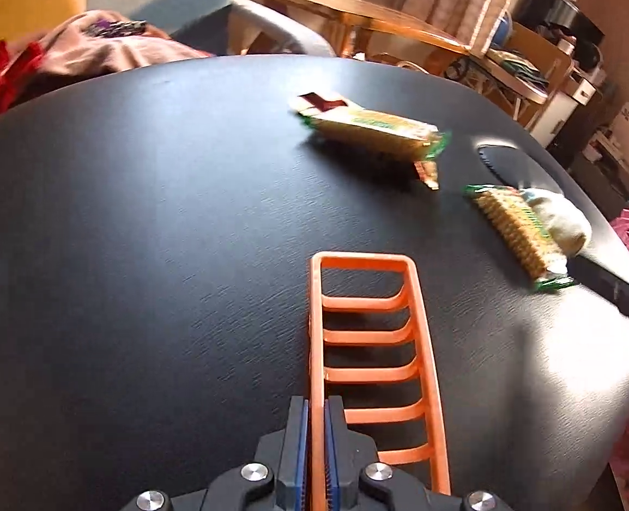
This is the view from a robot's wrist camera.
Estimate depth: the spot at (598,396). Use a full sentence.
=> In this image, the depth of the spot at (598,396) is roughly 16.9 centimetres.
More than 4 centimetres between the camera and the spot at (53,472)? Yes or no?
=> Yes.
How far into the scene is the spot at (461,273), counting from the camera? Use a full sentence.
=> The spot at (461,273) appears at a camera distance of 20.4 centimetres.
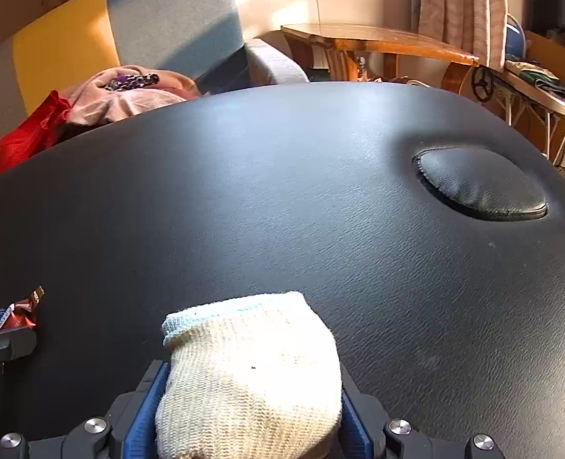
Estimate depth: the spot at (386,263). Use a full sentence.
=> In this image, the depth of the spot at (386,263) is roughly 17.1 centimetres.
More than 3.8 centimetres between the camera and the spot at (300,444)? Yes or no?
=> Yes.
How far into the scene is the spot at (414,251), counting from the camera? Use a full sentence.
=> The spot at (414,251) appears at a camera distance of 17.8 centimetres.
